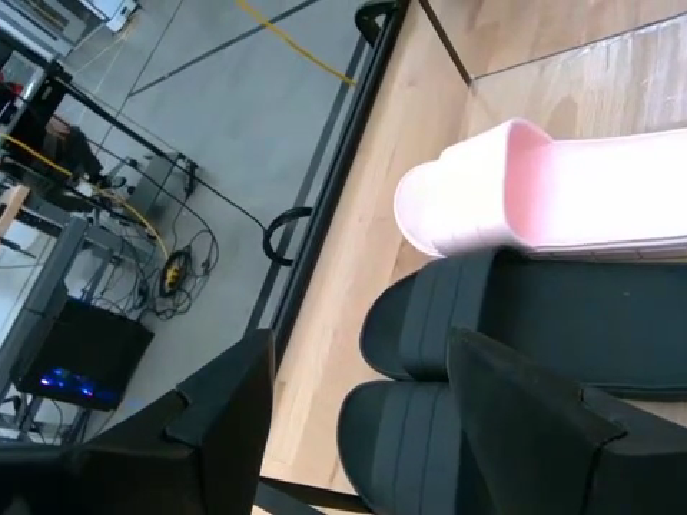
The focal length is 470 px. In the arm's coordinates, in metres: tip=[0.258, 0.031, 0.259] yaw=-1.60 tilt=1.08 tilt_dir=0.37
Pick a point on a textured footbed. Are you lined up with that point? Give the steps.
Textured footbed: at (646, 329)
Going straight down, the gripper lands at: (563, 474)
Gap right in the image ~ 0.063 m
Gap up in the image ~ 0.066 m
Image right, in the arm's axes = (cos(yaw), sin(yaw)) = (cos(-1.60), sin(-1.60)) = (-0.029, -1.000)
Image up, in the arm's axes = (-sin(yaw), cos(yaw)) = (1.000, -0.029)
Move = gap right * image right + gap up * image up = 0.063 * (-0.029, -1.000) + 0.066 * (1.000, -0.029) = (0.064, -0.065) m
Goal = tip + move = (0.258, 0.031) + (0.064, -0.065) = (0.322, -0.034) m
Length of the move = sqrt(0.064**2 + (-0.065)**2) = 0.091 m
Lined up (within 0.02 m)? 0.091 >= 0.02, so no
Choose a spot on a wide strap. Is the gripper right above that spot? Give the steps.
Wide strap: at (448, 285)
Going straight down, the gripper lands at: (563, 474)
Gap right in the image ~ -0.033 m
Gap up in the image ~ 0.118 m
Image right, in the arm's axes = (cos(yaw), sin(yaw)) = (cos(-1.60), sin(-1.60)) = (-0.029, -1.000)
Image up, in the arm's axes = (-sin(yaw), cos(yaw)) = (1.000, -0.029)
Move = gap right * image right + gap up * image up = -0.033 * (-0.029, -1.000) + 0.118 * (1.000, -0.029) = (0.119, 0.030) m
Goal = tip + move = (0.258, 0.031) + (0.119, 0.030) = (0.377, 0.061) m
Length of the move = sqrt(0.119**2 + 0.030**2) = 0.123 m
Lined up (within 0.02 m)? 0.123 >= 0.02, so no
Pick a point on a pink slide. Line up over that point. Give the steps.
Pink slide: at (659, 193)
Going straight down, the gripper lands at: (563, 474)
Gap right in the image ~ 0.098 m
Gap up in the image ~ 0.145 m
Image right, in the arm's axes = (cos(yaw), sin(yaw)) = (cos(-1.60), sin(-1.60)) = (-0.029, -1.000)
Image up, in the arm's axes = (-sin(yaw), cos(yaw)) = (1.000, -0.029)
Move = gap right * image right + gap up * image up = 0.098 * (-0.029, -1.000) + 0.145 * (1.000, -0.029) = (0.142, -0.102) m
Goal = tip + move = (0.258, 0.031) + (0.142, -0.102) = (0.400, -0.071) m
Length of the move = sqrt(0.142**2 + (-0.102)**2) = 0.175 m
Lined up before the move (within 0.02 m)? 0.175 >= 0.02, so no
